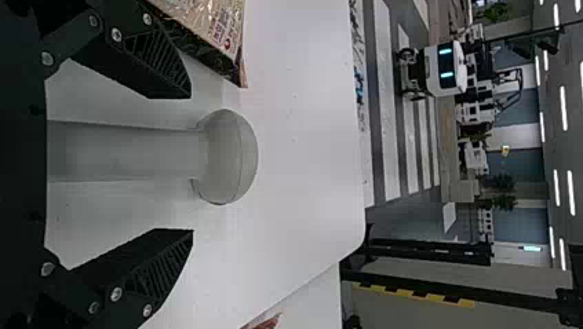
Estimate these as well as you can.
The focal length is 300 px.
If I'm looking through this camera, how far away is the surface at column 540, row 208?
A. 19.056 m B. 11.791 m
B. 11.791 m
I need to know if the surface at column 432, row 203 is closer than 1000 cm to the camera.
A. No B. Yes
B. Yes
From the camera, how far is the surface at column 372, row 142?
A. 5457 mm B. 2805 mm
B. 2805 mm
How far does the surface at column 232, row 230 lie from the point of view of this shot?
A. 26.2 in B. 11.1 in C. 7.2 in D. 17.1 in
B. 11.1 in
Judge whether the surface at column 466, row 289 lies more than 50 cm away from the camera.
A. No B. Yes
B. Yes
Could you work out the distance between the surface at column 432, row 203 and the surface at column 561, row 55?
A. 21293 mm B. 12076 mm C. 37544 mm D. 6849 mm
D. 6849 mm
